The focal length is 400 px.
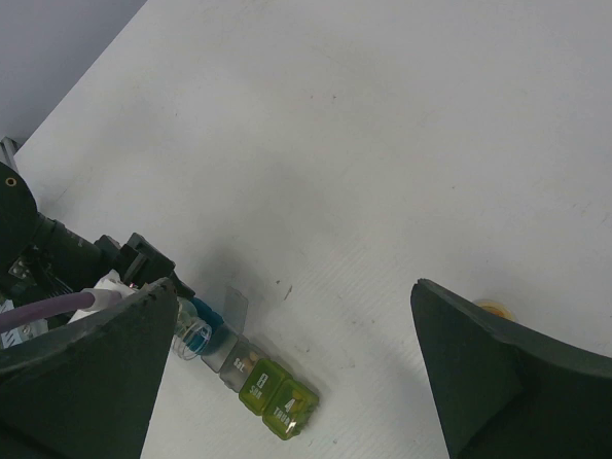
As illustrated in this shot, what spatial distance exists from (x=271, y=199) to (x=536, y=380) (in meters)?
0.365

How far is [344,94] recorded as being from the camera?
0.432 metres

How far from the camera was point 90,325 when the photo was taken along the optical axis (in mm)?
95

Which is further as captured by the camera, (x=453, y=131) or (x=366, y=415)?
(x=453, y=131)

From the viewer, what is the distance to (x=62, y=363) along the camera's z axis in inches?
2.94

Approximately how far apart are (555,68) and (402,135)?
135 mm

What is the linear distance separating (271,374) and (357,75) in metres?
0.315

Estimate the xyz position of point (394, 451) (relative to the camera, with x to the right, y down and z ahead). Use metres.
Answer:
(0.065, 0.164, 0.290)

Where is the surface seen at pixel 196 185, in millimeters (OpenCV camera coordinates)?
(-131, -52, 480)

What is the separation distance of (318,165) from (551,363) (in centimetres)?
35.4

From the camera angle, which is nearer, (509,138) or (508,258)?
(508,258)

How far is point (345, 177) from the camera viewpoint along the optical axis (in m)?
0.393

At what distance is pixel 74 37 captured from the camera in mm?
737

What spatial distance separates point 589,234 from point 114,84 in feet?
2.211

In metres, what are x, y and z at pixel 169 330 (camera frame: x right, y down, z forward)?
(-0.048, 0.035, 0.137)

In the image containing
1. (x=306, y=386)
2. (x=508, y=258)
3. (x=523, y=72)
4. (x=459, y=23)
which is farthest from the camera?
(x=459, y=23)

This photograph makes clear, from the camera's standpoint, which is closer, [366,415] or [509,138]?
[366,415]

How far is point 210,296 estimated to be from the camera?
413mm

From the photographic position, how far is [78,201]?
0.577 meters

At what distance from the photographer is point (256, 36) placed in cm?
53.2

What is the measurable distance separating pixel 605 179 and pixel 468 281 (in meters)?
0.122

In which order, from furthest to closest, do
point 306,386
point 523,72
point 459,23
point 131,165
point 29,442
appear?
point 131,165, point 459,23, point 523,72, point 306,386, point 29,442

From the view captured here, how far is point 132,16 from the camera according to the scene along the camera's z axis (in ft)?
2.537
